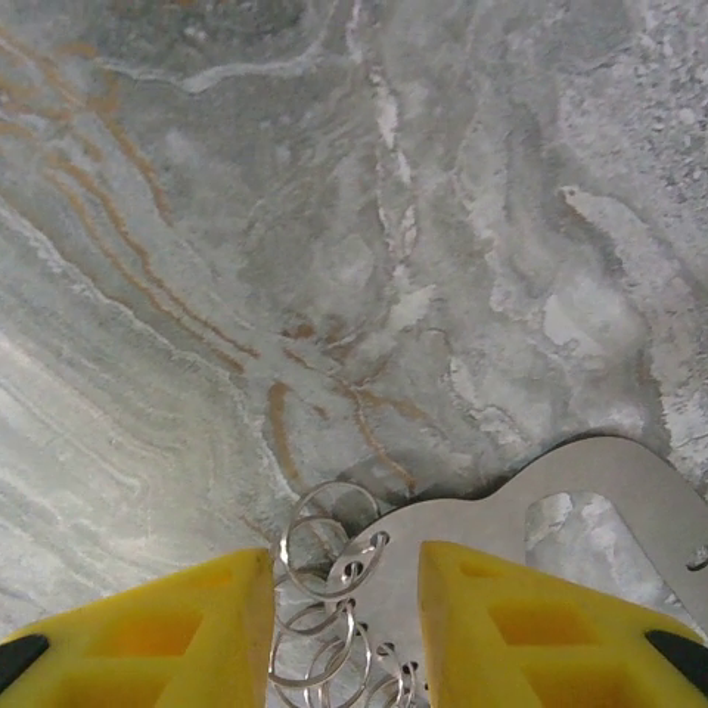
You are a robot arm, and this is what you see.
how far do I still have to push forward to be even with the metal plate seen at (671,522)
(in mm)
Roughly 38 mm.

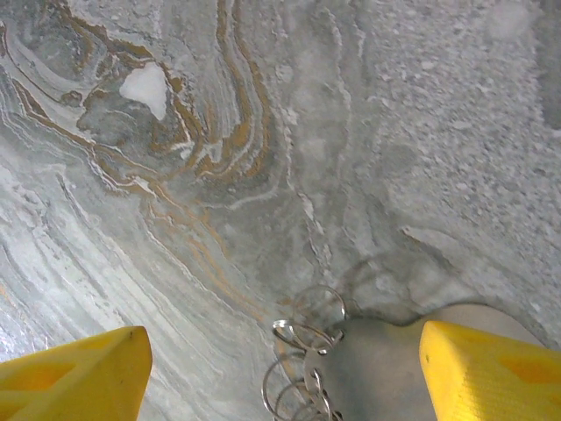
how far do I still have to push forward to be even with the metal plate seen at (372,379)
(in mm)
Roughly 19 mm.

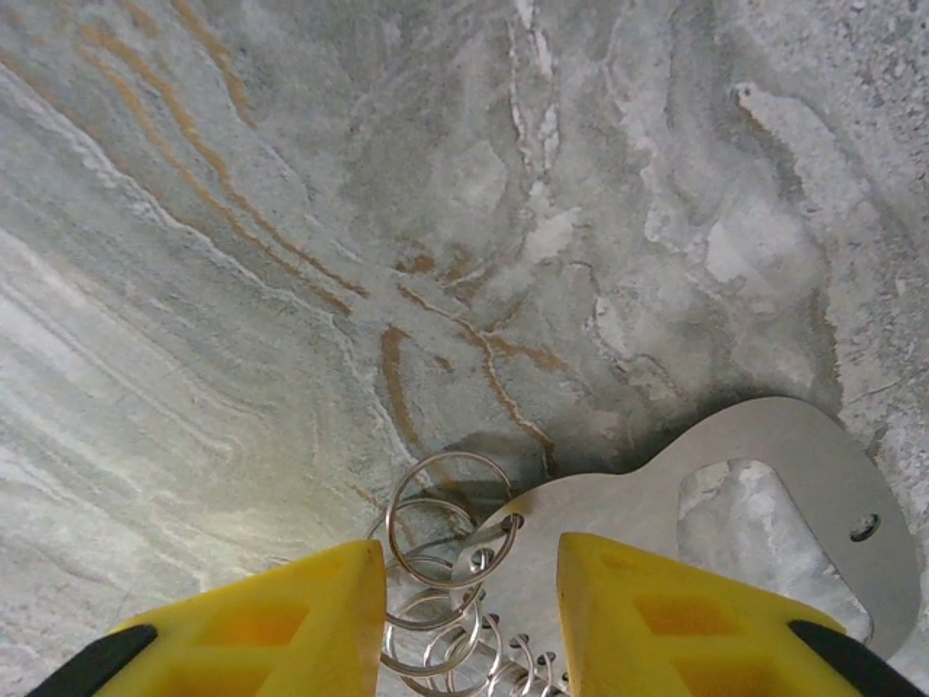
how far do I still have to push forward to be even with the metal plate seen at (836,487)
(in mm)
Roughly 26 mm.

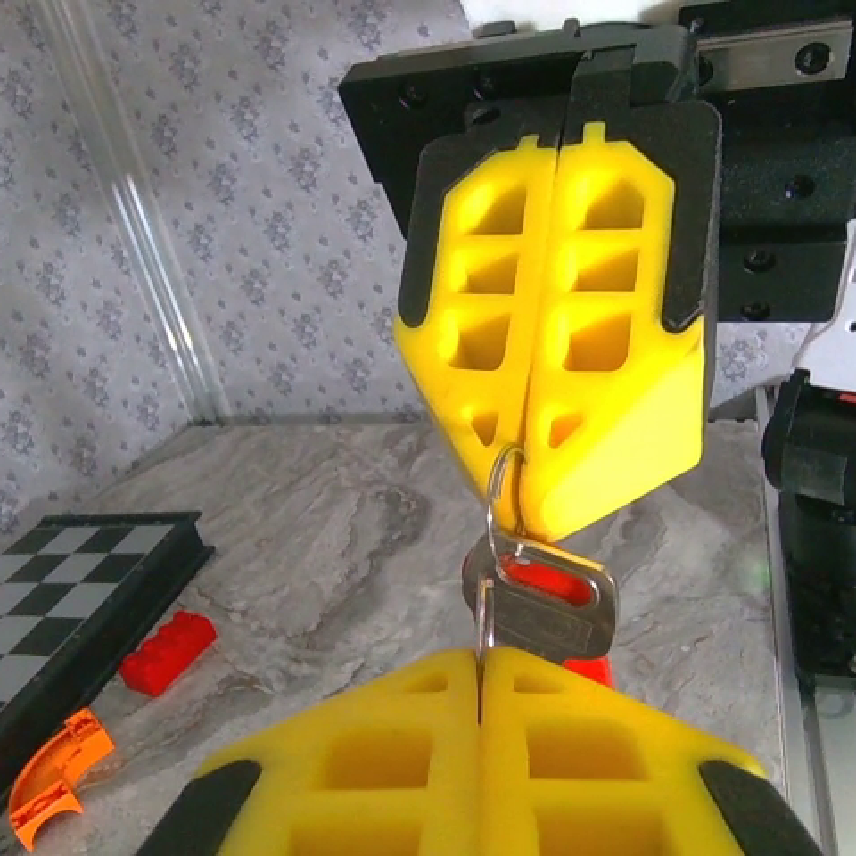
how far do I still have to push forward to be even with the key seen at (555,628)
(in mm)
Roughly 16 mm.

